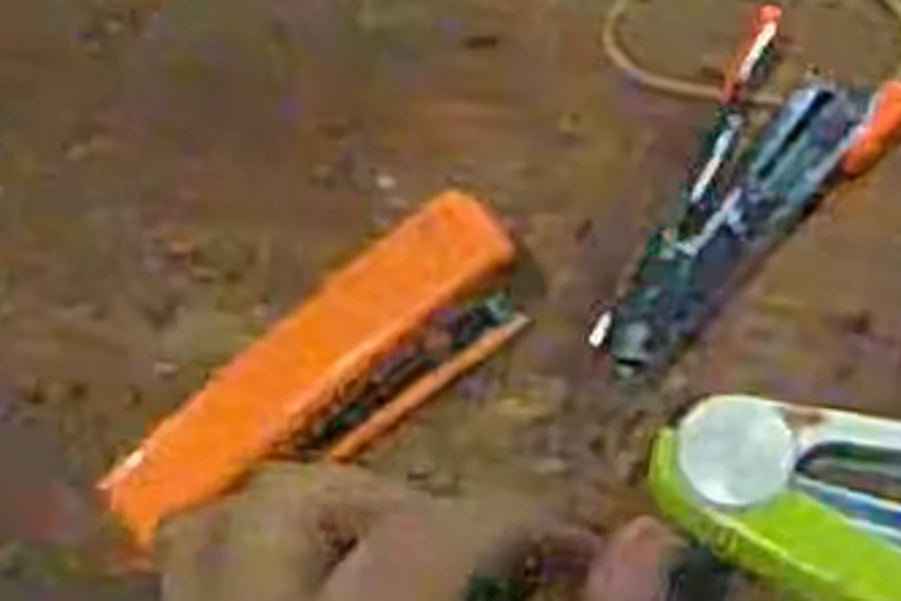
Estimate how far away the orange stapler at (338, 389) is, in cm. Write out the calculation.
Endpoints: (124, 532), (514, 238)
True span ~ 10.7 cm
Apparent span = sqrt((514 - 124)**2 + (532 - 238)**2) = 488 px
Focal length ~ 2000 px
Distance = focal length * true span / apparent span = 2000 * 10.7 / 488 = 43.9 cm
